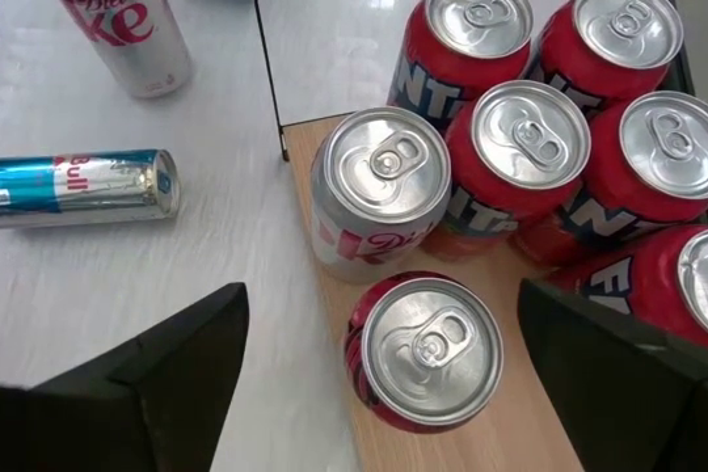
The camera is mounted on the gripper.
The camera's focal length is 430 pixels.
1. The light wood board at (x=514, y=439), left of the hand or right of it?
right
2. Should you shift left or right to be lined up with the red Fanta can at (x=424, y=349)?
right
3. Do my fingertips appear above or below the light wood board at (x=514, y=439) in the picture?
above
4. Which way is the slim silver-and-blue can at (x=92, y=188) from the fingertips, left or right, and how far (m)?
left by 0.183 m
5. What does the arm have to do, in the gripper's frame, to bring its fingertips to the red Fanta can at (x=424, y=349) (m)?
right by 0.022 m, down by 0.040 m, forward by 0.039 m
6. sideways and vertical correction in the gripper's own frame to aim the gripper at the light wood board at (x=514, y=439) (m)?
right by 0.101 m, down by 0.158 m
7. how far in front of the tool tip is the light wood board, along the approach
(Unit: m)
0.108 m
